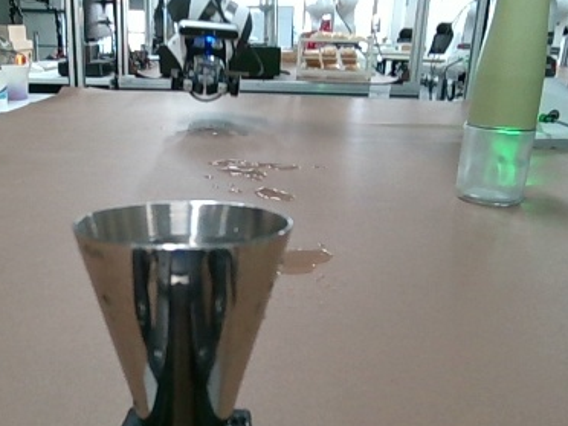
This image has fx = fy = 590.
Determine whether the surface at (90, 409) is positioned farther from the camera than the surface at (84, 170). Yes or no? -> No.
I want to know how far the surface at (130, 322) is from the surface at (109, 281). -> ~0.9 cm.
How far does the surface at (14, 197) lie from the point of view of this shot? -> ~61.0 cm.
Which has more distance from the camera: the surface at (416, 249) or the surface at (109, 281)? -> The surface at (416, 249).
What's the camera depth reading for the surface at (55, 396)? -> ~28.0 cm.
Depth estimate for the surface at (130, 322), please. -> ~11.6 cm.
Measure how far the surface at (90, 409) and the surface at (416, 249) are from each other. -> ~33.2 cm.
